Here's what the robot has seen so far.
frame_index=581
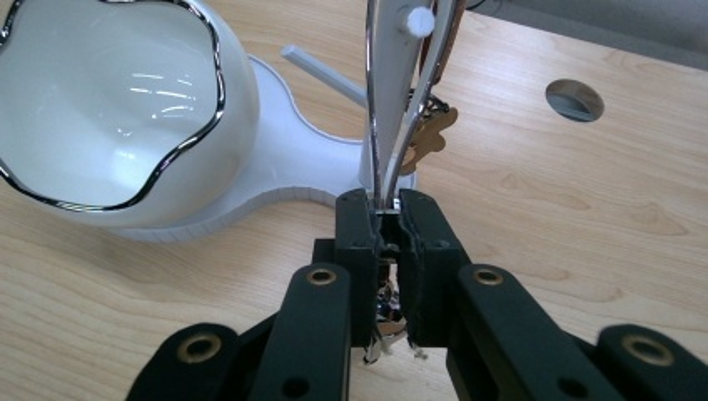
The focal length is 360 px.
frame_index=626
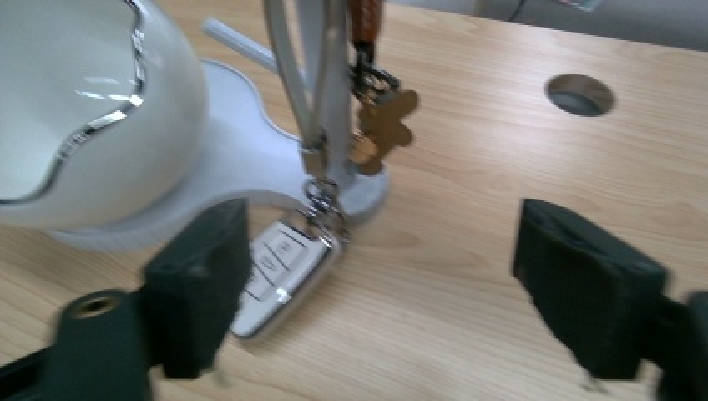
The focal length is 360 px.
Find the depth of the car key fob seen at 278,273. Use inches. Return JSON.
{"value_in": 6.7}

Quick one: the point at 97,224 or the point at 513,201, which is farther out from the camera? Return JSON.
{"value": "point at 513,201"}

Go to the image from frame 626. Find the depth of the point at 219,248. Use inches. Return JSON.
{"value_in": 2.9}

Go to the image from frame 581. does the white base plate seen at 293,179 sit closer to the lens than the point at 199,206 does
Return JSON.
{"value": false}

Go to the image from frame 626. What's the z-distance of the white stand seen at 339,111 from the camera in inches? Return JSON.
{"value_in": 6.7}

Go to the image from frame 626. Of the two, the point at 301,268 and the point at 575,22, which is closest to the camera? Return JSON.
{"value": "point at 301,268"}

